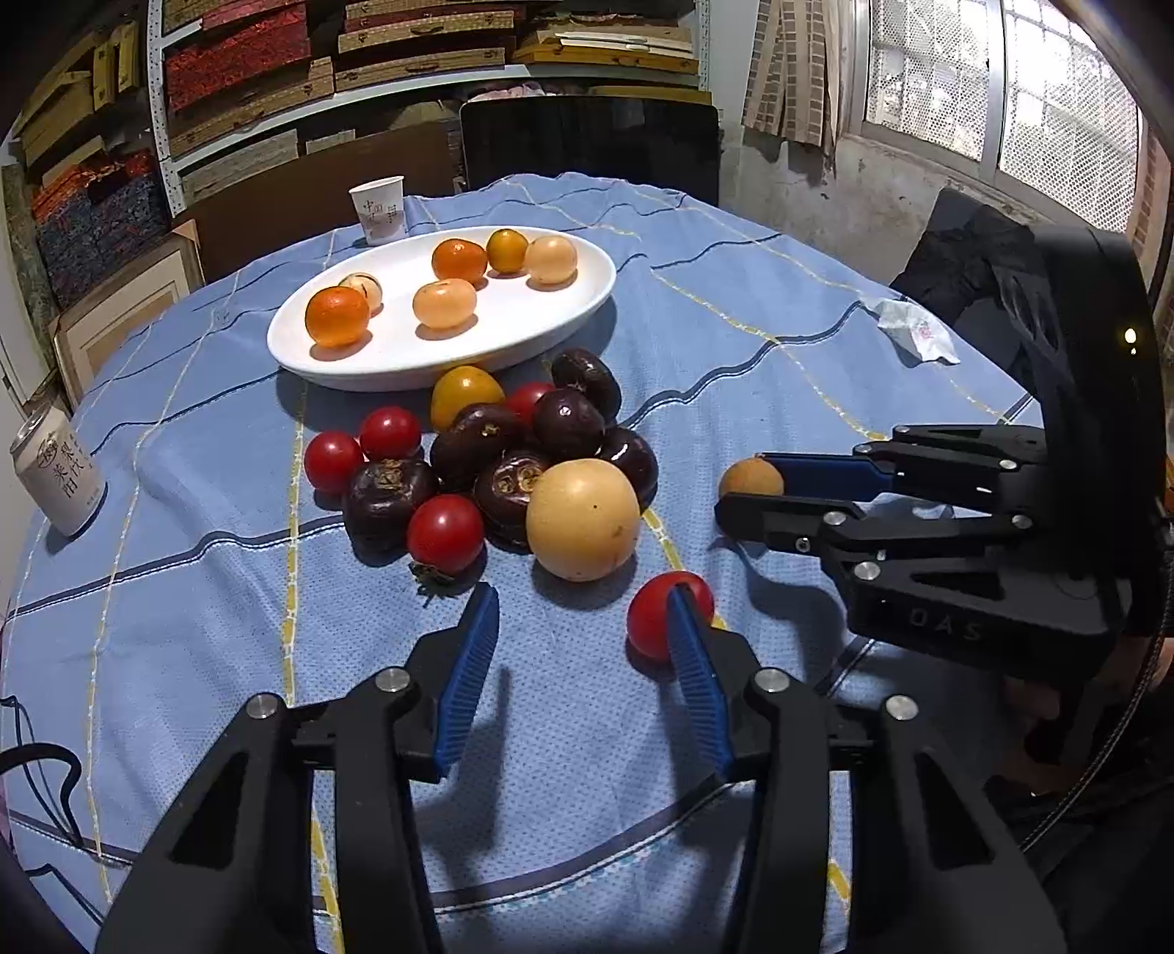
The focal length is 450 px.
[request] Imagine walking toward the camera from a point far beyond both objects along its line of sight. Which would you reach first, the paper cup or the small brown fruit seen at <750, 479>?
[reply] the paper cup
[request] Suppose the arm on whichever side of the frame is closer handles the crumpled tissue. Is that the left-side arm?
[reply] no
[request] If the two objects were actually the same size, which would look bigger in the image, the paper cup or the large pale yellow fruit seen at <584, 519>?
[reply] the large pale yellow fruit
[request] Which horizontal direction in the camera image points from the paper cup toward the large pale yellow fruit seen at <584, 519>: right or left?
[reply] right
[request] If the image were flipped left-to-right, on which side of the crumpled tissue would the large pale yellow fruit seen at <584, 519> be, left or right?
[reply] right
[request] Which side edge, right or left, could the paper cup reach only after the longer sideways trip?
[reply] right
